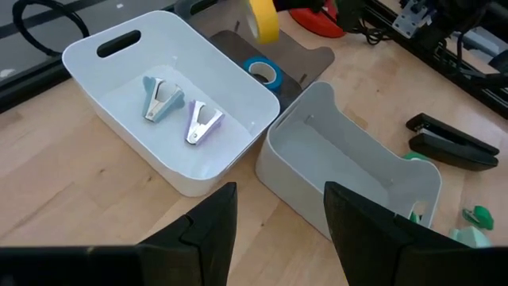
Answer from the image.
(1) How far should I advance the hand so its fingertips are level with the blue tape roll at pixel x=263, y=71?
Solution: Approx. 31.1 cm.
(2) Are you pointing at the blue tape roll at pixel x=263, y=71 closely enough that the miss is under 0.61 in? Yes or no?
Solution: No.
